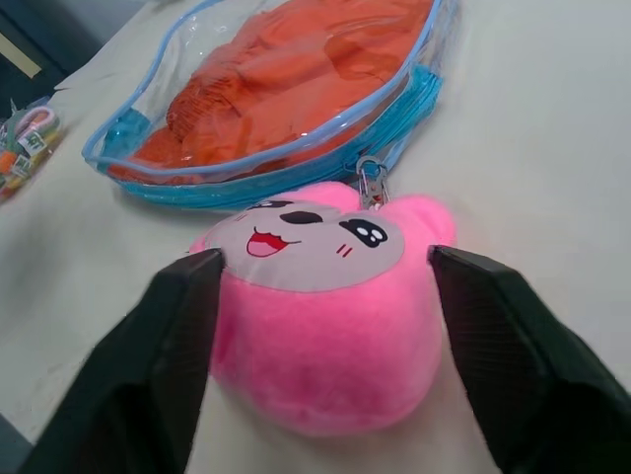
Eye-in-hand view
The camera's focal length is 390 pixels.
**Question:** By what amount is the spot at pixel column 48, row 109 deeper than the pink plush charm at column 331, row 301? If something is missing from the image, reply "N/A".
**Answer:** About 37.1 cm

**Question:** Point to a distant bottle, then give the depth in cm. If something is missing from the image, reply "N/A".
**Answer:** N/A

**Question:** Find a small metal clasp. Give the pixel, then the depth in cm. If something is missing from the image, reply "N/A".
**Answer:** column 372, row 182, 17.7 cm

